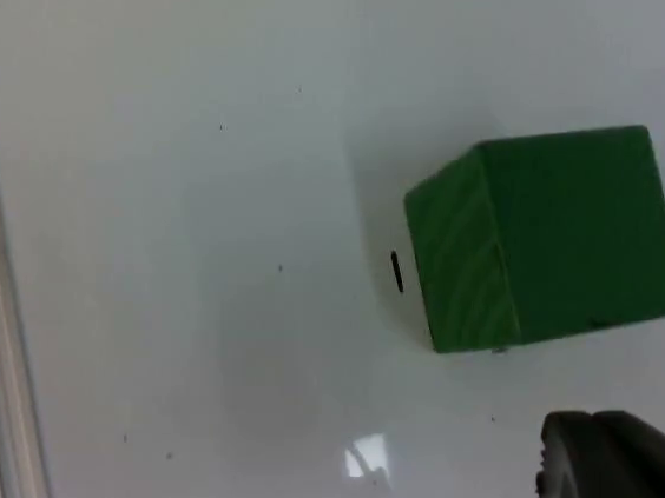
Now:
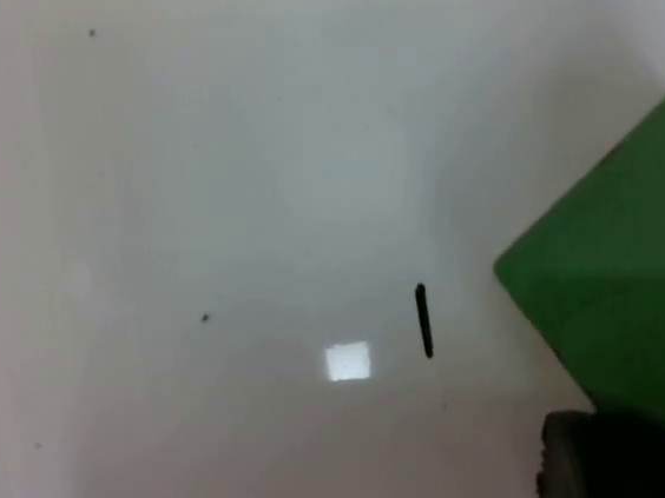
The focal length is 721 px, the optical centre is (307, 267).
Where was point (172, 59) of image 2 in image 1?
[261, 142]
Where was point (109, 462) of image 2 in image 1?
[236, 353]
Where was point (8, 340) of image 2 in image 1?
[183, 287]
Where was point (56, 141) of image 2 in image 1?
[204, 185]
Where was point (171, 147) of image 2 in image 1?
[262, 187]
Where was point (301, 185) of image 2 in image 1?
[332, 206]
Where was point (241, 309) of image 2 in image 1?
[302, 273]
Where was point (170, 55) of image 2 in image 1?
[260, 141]
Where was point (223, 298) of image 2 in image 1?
[292, 267]
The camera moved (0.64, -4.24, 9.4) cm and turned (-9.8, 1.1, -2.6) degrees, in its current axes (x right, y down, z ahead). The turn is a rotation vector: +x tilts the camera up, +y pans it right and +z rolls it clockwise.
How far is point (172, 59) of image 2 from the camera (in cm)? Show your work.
Same point in image 1: (261, 142)
Lens distortion: small
Without the rotation = (261, 142) rotated by (9.8, -1.1, 2.6) degrees = (253, 7)
Shift in x = 253 - 172 = 81 px
Pixels from centre = 253 - 307 = -54 px
Depth = (focal length × move right - pixels from centre × move ahead) / shift = (721 × 0.64 - (-54) × 9.4) / 81 = (461.44 - (-507.6)) / 81 = 969.04 / 81 = 12.0 cm
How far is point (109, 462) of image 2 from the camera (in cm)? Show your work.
Same point in image 1: (236, 353)
Lens distortion: small
Without the rotation = (236, 353) rotated by (9.8, -1.1, 2.6) degrees = (221, 226)
Shift in y = 226 - 462 = -236 px
Pixels from centre = 226 - 267 = -41 px
Depth = (focal length × move down - pixels from centre × move ahead) / shift = (721 × (-4.24) - (-41) × 9.4) / (-236) = (-3057.04 - (-385.4)) / (-236) = -2671.64 / (-236) = 11.3 cm
